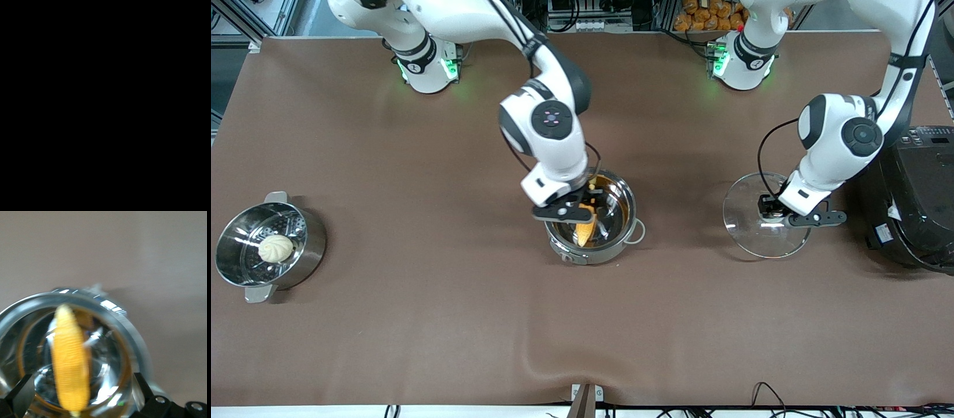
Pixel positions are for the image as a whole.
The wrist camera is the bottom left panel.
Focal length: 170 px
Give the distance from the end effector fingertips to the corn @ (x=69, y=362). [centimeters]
Approx. 3.8 centimeters
